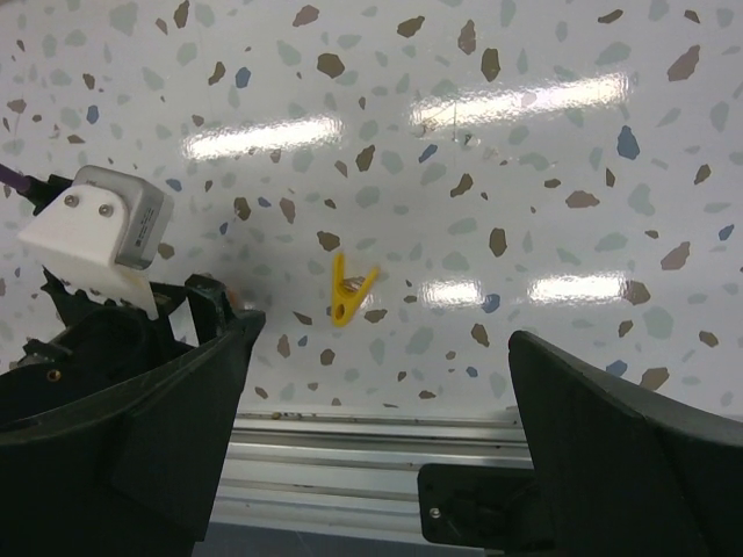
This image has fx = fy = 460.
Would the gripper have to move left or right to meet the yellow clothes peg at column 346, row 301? Left.
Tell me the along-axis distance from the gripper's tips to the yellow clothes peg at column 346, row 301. 13.4 centimetres.
